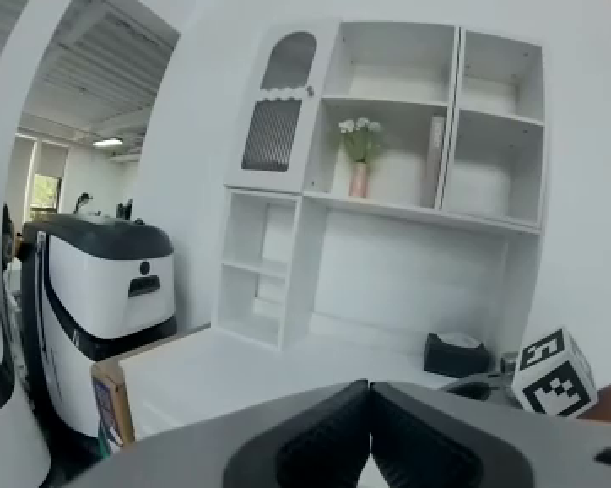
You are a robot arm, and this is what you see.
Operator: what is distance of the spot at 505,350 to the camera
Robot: 56.1 centimeters
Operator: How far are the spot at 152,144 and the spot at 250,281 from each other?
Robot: 108.0 centimeters
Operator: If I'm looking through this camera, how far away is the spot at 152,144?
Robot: 142.2 centimeters
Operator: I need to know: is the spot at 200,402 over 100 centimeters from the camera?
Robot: nope
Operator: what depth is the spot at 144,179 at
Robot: 143.5 centimeters
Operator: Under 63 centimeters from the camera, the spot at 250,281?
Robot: nope
